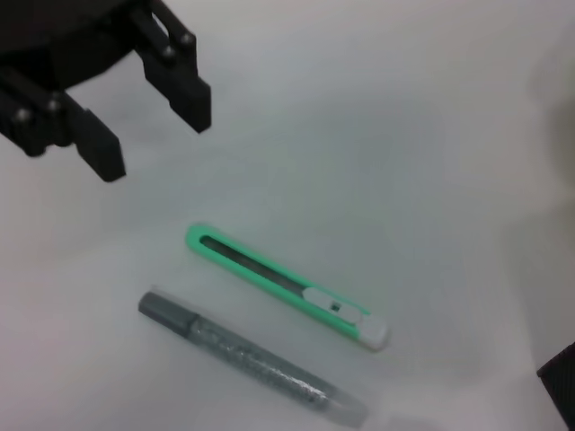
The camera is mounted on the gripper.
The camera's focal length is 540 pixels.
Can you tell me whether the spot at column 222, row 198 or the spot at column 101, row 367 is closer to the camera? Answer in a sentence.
It looks like the spot at column 101, row 367 is nearer.
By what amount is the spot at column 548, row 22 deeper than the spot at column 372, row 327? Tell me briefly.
11.3 cm farther.
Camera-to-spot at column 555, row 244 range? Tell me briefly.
Estimated at 30.6 cm.
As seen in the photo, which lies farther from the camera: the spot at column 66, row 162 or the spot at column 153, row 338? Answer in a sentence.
The spot at column 66, row 162 is the farther one.
